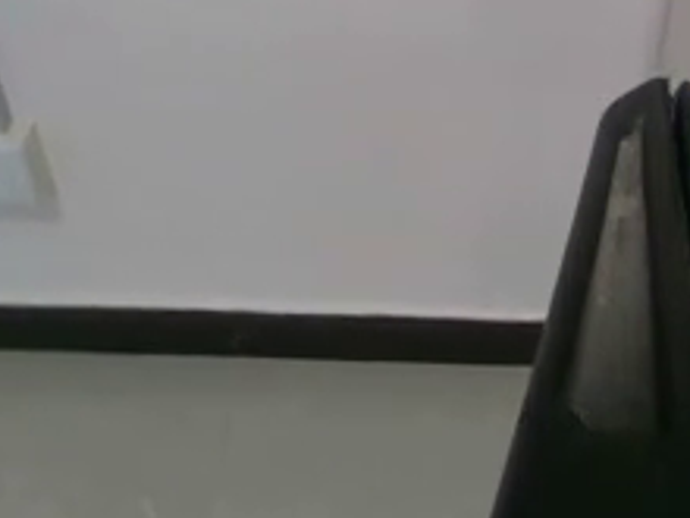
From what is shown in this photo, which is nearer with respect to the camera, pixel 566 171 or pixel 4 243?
pixel 566 171

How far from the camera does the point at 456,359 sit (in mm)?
1181

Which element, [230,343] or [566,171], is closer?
[566,171]

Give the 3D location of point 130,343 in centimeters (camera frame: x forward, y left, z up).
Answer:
(122.1, 22.5, -8.9)

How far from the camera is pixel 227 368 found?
121.6cm

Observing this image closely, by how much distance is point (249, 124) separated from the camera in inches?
38.78

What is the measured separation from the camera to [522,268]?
1079mm

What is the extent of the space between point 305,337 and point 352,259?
129 millimetres

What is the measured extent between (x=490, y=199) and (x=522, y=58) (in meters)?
0.175

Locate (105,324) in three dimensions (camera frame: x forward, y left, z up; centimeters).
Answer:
(120.6, 24.8, -6.7)

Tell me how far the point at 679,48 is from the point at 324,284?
1.645 ft

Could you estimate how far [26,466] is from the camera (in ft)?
3.843

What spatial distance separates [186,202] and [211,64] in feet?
0.576

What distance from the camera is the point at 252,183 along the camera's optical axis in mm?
1038

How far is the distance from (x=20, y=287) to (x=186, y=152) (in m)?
0.286

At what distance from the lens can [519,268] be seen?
1080 millimetres

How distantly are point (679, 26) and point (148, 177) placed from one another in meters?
0.536

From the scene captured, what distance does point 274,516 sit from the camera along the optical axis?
1.101m

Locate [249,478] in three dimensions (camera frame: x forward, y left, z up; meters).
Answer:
(1.129, 0.090, -0.223)

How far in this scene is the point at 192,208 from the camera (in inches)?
42.29
